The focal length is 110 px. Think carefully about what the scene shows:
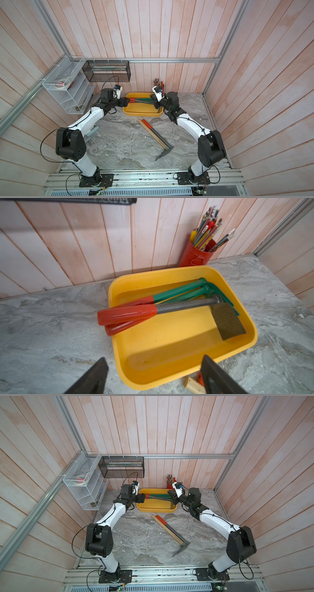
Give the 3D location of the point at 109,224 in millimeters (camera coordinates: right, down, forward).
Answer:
(-110, -170, 271)

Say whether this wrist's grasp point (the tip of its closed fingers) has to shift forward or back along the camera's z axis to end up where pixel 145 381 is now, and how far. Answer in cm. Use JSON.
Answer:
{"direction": "forward", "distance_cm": 11.5}

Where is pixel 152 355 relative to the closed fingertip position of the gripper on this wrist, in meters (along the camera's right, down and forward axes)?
(-0.004, 0.086, 0.183)

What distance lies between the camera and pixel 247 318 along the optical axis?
287 mm

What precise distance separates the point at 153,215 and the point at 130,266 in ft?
0.53

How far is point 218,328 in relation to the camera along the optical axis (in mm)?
339

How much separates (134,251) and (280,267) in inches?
28.37

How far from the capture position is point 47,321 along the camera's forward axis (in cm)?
28.5

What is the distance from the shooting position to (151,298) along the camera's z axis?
0.915 ft

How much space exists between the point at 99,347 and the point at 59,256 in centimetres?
24.2

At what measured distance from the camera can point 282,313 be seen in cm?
41.5

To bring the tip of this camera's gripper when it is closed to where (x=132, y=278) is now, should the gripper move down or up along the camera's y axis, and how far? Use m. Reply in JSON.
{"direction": "up", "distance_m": 0.104}

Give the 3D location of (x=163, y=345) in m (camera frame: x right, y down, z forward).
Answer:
(0.026, 0.119, 0.293)

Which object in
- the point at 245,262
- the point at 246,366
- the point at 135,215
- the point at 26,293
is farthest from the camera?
the point at 245,262

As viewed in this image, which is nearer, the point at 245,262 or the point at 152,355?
the point at 152,355

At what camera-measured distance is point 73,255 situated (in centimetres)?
29.4

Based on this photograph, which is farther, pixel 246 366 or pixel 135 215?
pixel 246 366

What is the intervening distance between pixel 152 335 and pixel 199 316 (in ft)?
0.53

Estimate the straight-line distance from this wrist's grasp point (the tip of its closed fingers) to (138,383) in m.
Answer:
0.14

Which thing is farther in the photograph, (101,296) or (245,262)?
(245,262)

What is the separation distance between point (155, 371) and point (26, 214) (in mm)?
396

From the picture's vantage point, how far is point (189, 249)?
351 mm

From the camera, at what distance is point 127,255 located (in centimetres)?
35.4

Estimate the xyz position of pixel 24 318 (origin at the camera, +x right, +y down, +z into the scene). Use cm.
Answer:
(-33.3, 4.9, 28.2)

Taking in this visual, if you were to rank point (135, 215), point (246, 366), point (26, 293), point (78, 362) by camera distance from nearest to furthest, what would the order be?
point (78, 362)
point (135, 215)
point (246, 366)
point (26, 293)

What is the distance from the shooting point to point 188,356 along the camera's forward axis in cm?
28.7

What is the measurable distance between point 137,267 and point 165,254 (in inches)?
4.28
